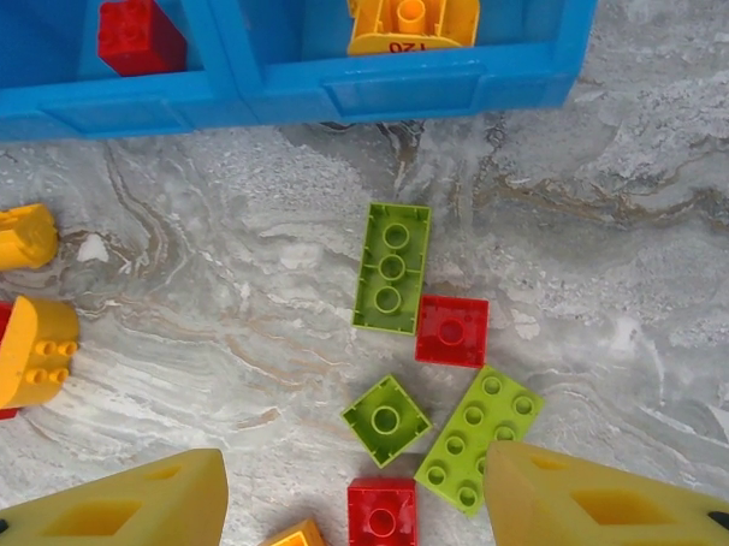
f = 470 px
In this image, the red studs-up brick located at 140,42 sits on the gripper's left.
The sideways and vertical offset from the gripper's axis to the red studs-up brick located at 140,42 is 11.4 cm left and 8.5 cm up.
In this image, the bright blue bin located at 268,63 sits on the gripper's left.
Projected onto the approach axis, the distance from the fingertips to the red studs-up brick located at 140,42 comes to 21.6 cm.
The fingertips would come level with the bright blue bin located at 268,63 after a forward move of 17.9 cm.
